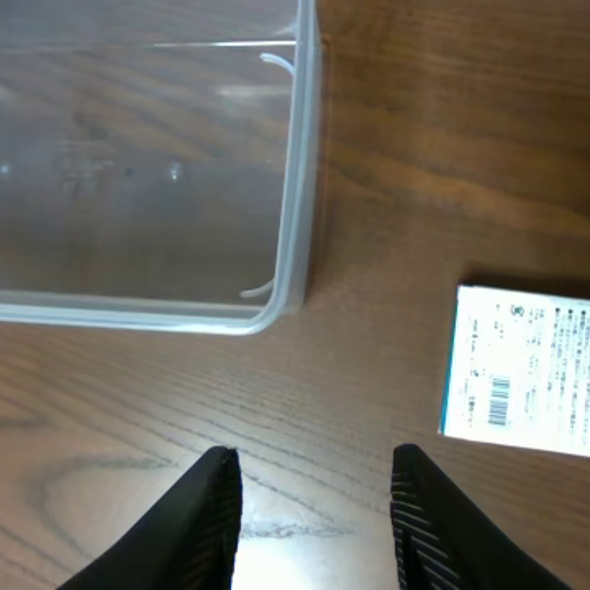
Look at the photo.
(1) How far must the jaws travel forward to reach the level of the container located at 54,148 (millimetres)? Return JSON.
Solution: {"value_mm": 277}
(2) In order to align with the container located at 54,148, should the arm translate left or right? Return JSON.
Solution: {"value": "left"}
